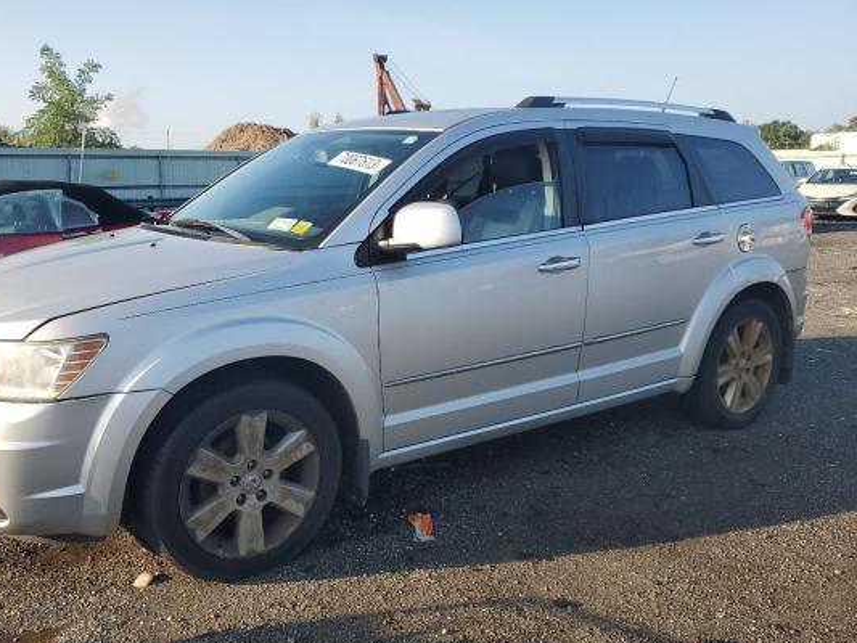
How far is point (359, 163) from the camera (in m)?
3.94
